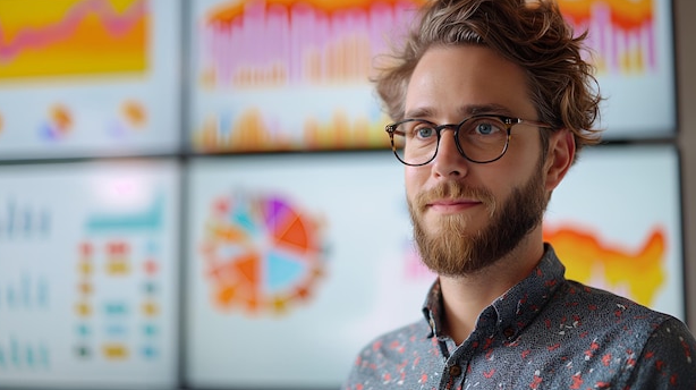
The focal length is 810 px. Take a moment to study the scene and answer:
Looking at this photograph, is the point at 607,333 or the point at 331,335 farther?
the point at 331,335

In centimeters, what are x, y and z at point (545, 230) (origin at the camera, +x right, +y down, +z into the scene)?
(51, 9, 208)

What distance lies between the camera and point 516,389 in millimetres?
1188

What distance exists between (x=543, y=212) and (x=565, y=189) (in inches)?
30.8

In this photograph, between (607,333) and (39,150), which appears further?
(39,150)

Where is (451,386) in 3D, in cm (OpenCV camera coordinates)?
(16, 29, 126)

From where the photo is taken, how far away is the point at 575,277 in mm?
2066

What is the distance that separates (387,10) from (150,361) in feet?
3.79

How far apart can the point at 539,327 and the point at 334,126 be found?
1.09 meters

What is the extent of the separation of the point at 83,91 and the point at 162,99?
9.6 inches

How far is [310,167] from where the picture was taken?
2.20 m

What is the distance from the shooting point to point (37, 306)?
2.31 m

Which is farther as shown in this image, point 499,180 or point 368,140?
point 368,140

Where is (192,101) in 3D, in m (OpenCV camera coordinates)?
(-0.44, -0.26, 2.28)

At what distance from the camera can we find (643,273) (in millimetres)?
2033

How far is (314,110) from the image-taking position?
2.22 metres

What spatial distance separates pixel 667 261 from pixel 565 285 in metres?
0.84

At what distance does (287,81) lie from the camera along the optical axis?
224cm

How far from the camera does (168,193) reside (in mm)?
2265

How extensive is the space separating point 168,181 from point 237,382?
58 cm

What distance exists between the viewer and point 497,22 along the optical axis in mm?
1341
